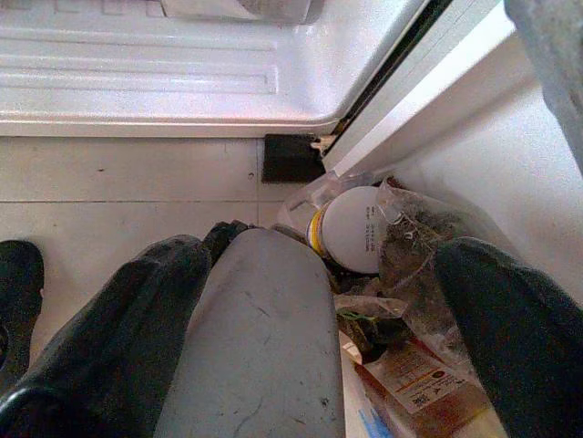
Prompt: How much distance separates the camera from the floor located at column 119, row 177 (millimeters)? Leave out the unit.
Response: 475

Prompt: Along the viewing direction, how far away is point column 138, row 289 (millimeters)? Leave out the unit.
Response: 68

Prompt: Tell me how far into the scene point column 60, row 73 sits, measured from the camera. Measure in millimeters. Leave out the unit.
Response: 410

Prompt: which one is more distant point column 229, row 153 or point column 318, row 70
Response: point column 229, row 153

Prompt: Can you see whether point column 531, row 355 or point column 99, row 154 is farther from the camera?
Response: point column 99, row 154

